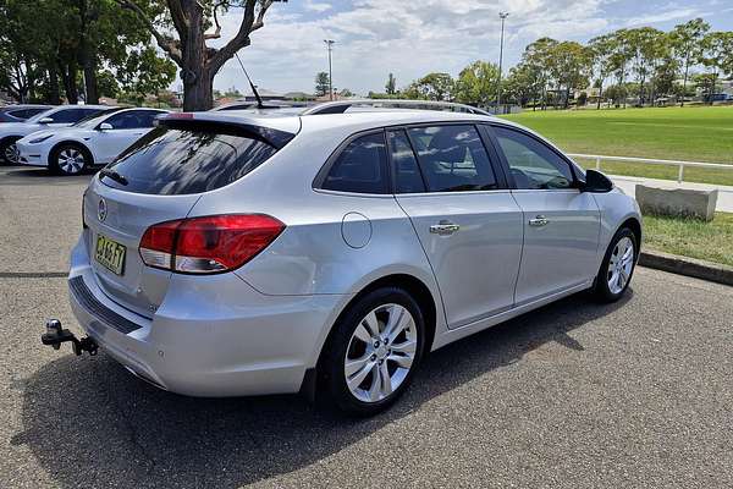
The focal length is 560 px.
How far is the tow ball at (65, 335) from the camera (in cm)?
282.6
